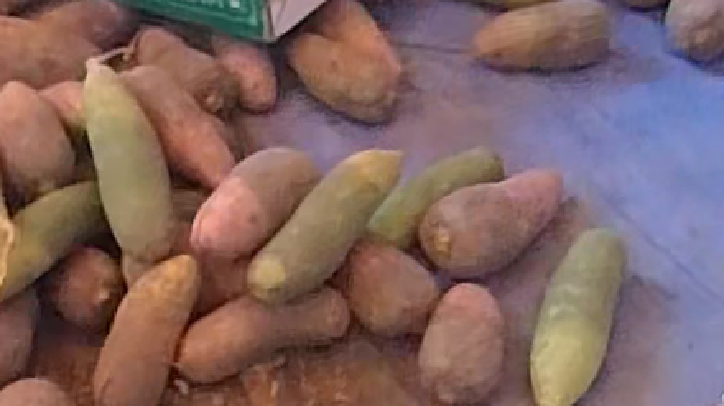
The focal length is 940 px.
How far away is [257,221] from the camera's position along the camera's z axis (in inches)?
30.77

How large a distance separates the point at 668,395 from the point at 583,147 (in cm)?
30.4

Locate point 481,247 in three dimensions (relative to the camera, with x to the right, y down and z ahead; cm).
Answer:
(10.6, 4.0, 84.2)

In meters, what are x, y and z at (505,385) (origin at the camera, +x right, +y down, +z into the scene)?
(0.121, 0.155, 0.796)

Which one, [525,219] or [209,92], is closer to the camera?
[525,219]

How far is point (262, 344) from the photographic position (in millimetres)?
784

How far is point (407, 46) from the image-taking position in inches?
43.75

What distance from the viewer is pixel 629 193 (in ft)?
3.142

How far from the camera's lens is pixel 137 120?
0.821m

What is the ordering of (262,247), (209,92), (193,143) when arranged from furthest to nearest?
(209,92)
(193,143)
(262,247)

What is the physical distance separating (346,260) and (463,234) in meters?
0.109

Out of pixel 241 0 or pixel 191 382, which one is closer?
pixel 191 382

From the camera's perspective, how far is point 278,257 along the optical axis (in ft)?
2.544

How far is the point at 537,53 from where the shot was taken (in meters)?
1.092

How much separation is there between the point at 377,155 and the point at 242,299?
0.176 m

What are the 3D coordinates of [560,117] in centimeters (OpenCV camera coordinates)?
(21.7, -9.3, 104.2)

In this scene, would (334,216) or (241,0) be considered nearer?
(334,216)

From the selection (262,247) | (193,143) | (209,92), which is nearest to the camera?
(262,247)

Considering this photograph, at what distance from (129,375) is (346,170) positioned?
255 millimetres

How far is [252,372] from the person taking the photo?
32.08 inches

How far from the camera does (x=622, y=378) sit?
2.690ft

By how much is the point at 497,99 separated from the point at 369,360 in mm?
401

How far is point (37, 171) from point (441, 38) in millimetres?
525
